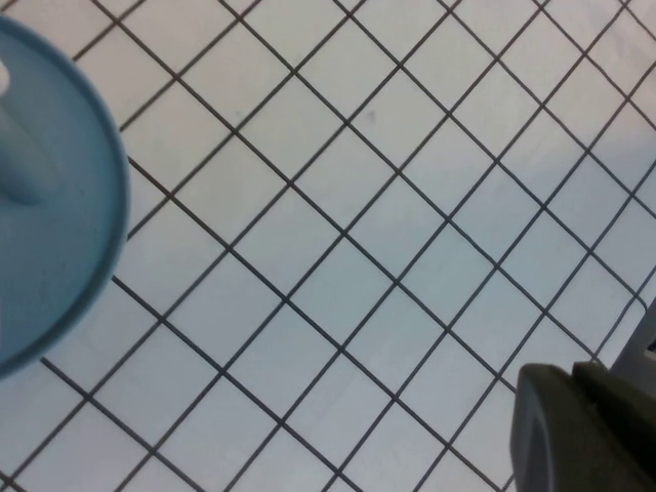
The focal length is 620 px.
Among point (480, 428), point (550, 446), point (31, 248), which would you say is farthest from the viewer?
point (480, 428)

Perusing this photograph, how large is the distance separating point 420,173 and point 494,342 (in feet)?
0.363

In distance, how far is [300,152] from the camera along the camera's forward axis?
35.0 cm

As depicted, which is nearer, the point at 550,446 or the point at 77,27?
the point at 550,446

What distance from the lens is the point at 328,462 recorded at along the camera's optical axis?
33.6 cm

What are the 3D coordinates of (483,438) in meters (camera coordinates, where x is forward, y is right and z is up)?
(0.363, 0.093, -0.107)

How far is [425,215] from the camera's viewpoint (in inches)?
14.45

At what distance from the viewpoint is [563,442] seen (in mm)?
83

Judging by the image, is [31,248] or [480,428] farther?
[480,428]

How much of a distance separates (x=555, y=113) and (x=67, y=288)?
1.018ft

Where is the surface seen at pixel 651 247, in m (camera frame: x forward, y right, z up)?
(0.412, 0.216, 0.004)

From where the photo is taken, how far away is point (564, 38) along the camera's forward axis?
410 millimetres

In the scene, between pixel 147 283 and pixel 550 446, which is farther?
pixel 147 283

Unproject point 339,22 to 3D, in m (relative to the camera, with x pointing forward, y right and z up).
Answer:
(0.368, 0.009, 0.137)

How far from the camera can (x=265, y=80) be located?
350 millimetres

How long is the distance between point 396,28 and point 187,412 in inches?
9.96

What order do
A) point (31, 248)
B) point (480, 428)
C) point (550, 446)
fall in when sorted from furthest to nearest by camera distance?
point (480, 428)
point (31, 248)
point (550, 446)

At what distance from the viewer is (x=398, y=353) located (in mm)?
354

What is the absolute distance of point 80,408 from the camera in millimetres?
304

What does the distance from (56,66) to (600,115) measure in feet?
1.090

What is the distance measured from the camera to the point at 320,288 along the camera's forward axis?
0.344 metres

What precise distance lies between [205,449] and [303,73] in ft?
0.701

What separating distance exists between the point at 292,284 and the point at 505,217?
0.141 meters
